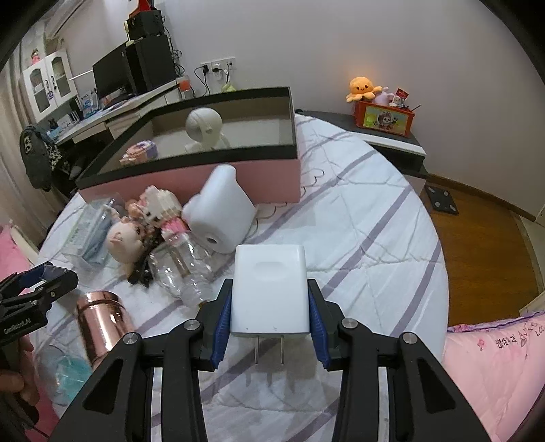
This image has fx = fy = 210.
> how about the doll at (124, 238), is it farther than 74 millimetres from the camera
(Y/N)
Y.
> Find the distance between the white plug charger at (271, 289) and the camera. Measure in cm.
10.3 centimetres.
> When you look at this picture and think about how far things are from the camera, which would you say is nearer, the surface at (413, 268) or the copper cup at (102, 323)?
The copper cup at (102, 323).
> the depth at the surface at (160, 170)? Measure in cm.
17.2 centimetres.
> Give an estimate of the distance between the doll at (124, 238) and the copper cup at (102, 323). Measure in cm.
7.6 centimetres.
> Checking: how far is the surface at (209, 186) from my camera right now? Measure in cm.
14.9 centimetres.
